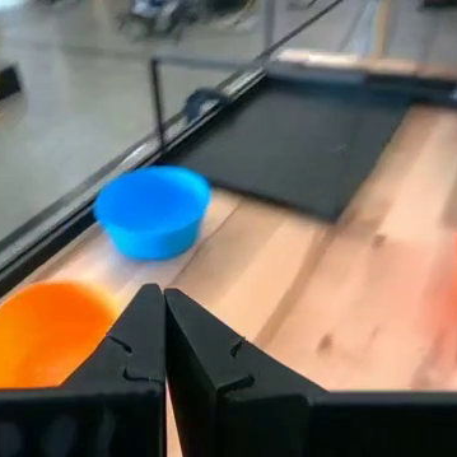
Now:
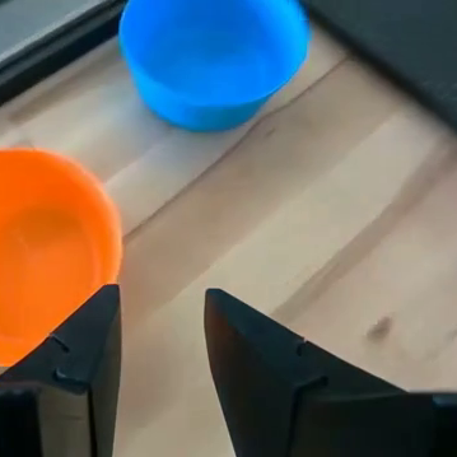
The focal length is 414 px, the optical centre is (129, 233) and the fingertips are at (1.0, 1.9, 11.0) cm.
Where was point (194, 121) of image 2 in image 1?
[155, 251]
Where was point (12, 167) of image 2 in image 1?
[46, 293]
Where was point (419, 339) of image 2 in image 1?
[353, 339]
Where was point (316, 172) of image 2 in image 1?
[245, 264]
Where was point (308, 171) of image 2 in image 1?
[240, 265]
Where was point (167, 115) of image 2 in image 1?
[138, 253]
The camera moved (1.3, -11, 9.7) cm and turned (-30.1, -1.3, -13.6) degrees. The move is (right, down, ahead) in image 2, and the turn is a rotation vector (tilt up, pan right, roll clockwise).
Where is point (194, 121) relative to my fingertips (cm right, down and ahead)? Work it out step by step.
Match in image 1: (155, 251)
Lens distortion: small
With the camera's turn undone = (155, 251) rotated by (30.1, 1.3, 13.6) degrees = (191, 27)
Shift in y = 27 - 121 = -94 px
Pixels from centre = 27 - 233 = -206 px
Depth = (focal length × move down - pixels from centre × move ahead) / shift = (414 × (-11) - (-206) × 9.7) / (-94) = (-4554 - (-1998.2)) / (-94) = -2555.8 / (-94) = 27.2 cm
Right of the camera = (x - centre x) × depth / focal length = (194 - 129) × 27.2 / 414 = 4.3 cm
Down from the camera = (y - centre y) × depth / focal length = (121 - 233) × 27.2 / 414 = -7.4 cm
From the fingertips = (right, down, depth) - fingertips = (4.3, -7.4, 27.2) - (1.0, 1.9, 11.0) = (3.3, -9.3, 16.2) cm
Is that point where the fingertips would close? no
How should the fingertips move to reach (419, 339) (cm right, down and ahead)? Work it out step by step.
Match in image 1: (353, 339)
Lens distortion: small
With the camera's turn undone = (353, 339) rotated by (30.1, 1.3, 13.6) degrees = (354, 170)
Shift in y = 170 - 339 = -169 px
Pixels from centre = 170 - 233 = -63 px
Depth = (focal length × move down - pixels from centre × move ahead) / shift = (414 × (-11) - (-63) × 9.7) / (-169) = (-4554 - (-611.1)) / (-169) = -3942.9 / (-169) = 23.3 cm
Right of the camera ≈ 16.6 cm
Down from the camera ≈ 6.1 cm
From the fingertips = (right, down, depth) - fingertips = (16.6, 6.1, 23.3) - (1.0, 1.9, 11.0) = (15.6, 4.2, 12.3) cm
Is that point where the fingertips would close? no
